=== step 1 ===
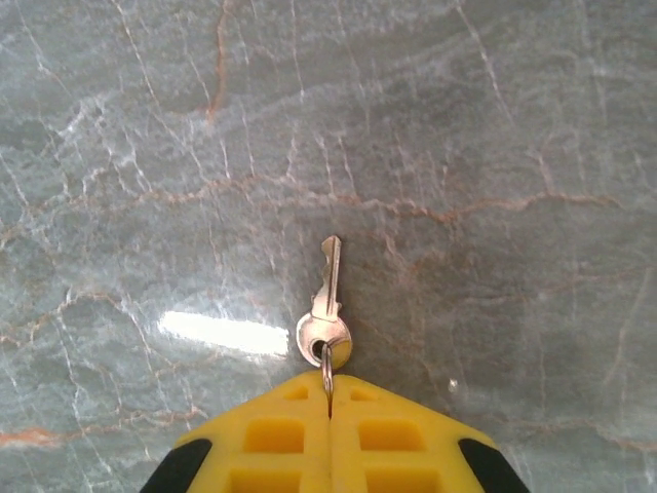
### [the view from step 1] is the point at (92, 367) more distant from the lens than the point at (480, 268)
Yes.

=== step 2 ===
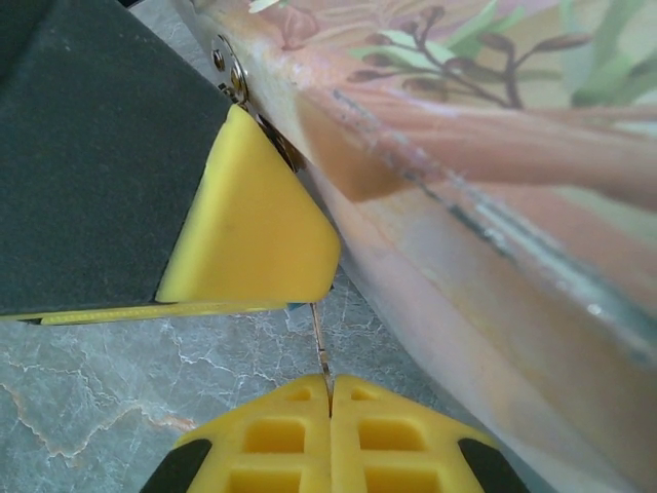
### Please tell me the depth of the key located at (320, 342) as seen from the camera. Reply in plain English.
The depth is 17.6 cm.

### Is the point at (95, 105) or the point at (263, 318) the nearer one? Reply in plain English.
I'd say the point at (95, 105).

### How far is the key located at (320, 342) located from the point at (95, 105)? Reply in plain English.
Close to 13.6 cm.

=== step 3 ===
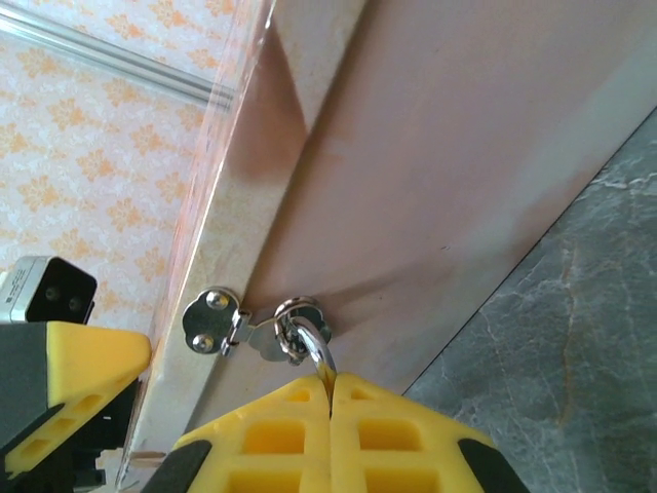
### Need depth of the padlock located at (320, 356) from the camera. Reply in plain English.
The depth is 9.2 cm.

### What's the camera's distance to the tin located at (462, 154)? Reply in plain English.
I'd say 8.7 cm.

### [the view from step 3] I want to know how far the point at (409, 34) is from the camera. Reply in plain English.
It's roughly 7.0 cm from the lens.

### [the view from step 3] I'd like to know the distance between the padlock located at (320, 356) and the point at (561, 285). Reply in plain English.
Estimated: 6.3 cm.

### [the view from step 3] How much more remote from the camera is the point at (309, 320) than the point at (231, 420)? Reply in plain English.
3.4 cm farther.

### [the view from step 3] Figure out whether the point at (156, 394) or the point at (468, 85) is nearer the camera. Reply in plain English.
I'd say the point at (468, 85).

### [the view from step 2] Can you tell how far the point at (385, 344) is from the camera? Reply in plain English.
Estimated at 16.9 cm.

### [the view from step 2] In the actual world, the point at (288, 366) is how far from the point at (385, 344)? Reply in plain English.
About 4.6 cm.

